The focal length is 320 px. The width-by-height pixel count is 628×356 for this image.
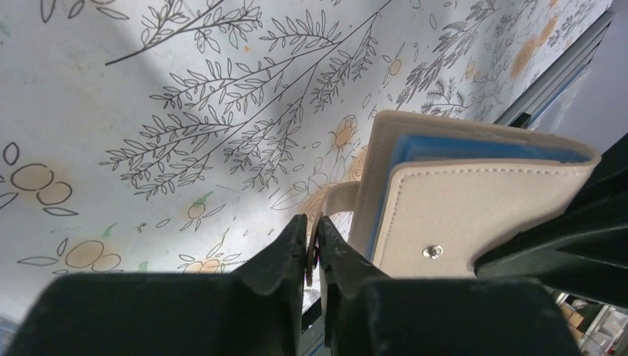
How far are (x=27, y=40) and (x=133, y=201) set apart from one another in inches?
2.33

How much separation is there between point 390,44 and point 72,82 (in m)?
0.142

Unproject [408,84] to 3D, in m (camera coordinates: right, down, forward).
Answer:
(0.058, -0.061, 0.200)

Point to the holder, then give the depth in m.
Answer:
[474, 208], 0.122 m

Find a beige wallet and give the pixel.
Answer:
(311, 258)

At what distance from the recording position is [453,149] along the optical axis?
11.7 cm

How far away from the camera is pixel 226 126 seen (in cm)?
12.9

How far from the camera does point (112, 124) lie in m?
0.101

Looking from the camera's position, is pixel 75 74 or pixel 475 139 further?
pixel 475 139

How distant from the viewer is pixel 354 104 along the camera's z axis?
0.577 ft

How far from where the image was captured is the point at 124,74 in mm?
96

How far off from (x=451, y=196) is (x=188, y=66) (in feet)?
0.340

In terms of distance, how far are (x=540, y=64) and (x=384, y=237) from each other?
348mm

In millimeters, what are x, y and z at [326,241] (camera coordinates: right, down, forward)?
(4, 20, 107)

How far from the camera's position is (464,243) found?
0.445 feet

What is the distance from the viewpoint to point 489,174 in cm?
11.1

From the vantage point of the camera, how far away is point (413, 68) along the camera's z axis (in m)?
0.195

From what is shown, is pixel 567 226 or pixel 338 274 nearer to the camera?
pixel 338 274
